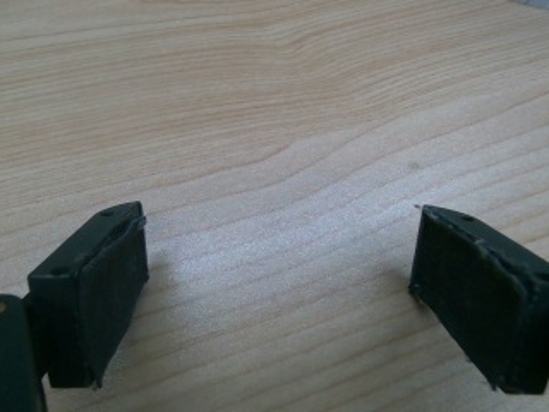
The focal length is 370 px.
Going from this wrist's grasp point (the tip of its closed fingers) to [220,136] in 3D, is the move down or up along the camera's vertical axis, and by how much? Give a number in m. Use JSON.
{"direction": "up", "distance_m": 0.032}

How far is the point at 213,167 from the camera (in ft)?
0.411

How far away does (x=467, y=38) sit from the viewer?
0.165 metres

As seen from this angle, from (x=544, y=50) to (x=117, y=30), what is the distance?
18.0 cm

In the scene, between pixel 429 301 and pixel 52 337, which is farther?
pixel 429 301

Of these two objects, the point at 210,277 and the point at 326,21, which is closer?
the point at 210,277

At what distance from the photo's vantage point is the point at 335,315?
0.106m

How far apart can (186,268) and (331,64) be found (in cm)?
10.0

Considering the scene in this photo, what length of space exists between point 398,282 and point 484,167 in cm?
5.5

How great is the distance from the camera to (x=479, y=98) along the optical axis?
149 millimetres

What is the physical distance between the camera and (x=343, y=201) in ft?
0.405

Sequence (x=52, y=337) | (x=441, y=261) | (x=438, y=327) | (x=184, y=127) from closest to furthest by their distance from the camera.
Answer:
(x=52, y=337) → (x=441, y=261) → (x=438, y=327) → (x=184, y=127)

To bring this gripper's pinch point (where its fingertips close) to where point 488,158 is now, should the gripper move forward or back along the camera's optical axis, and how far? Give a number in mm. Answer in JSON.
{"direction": "forward", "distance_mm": 22}

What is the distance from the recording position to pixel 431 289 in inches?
3.53

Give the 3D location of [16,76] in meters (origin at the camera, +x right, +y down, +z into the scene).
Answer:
(-0.101, -0.051, 0.137)

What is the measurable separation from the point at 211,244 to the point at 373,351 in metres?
0.054

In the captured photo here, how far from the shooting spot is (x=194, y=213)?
4.60 inches

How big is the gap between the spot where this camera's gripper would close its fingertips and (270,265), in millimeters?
11

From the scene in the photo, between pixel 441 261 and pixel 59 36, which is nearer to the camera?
pixel 441 261

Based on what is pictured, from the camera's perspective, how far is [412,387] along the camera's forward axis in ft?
0.325

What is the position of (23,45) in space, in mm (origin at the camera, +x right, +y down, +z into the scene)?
(-104, -67, 145)

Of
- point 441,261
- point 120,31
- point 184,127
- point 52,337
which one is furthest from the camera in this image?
point 120,31

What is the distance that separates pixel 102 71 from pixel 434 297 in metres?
0.139

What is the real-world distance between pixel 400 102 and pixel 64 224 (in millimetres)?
127

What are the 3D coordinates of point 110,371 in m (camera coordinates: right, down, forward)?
(-0.043, 0.043, 0.094)

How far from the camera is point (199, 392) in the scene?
0.307ft

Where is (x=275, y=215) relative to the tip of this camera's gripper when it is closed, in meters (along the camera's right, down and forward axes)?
(0.000, -0.005, 0.005)
